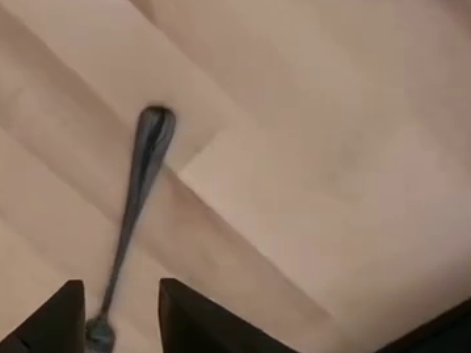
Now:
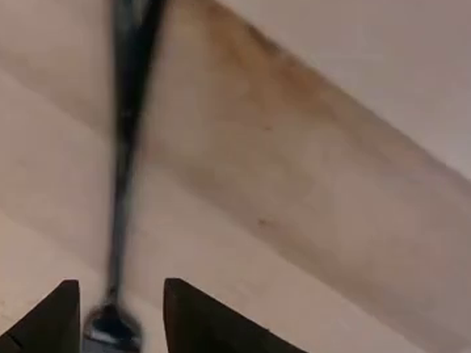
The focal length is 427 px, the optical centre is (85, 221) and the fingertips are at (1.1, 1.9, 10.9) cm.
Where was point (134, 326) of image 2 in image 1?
[113, 332]
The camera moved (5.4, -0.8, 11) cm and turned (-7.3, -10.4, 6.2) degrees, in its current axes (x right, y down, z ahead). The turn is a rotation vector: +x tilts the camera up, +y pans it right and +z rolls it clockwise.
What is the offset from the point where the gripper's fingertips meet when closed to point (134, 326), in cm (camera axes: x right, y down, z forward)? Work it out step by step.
In image 1: (113, 332)
Lens distortion: small
Without the rotation = (113, 332) rotated by (7.3, 10.4, -6.2) degrees = (200, 270)
Parallax in x = 200 - 134 = 66 px
Pixels from centre = 200 - 85 = 115 px
Depth = (focal length * move right - pixels from centre * move ahead) / parallax = (427 * 5.4 - 115 * 11) / 66 = (2305.8 - 1265) / 66 = 1040.8 / 66 = 15.8 cm
Right of the camera = (x - centre x) * depth / focal length = (134 - 85) * 15.8 / 427 = 1.8 cm
Down from the camera = (y - centre y) * depth / focal length = (326 - 221) * 15.8 / 427 = 3.9 cm
Offset = (right, down, depth) - fingertips = (1.8, 3.9, 15.8) - (1.1, 1.9, 10.9) = (0.7, 2.0, 4.9) cm
Between the fingers? no
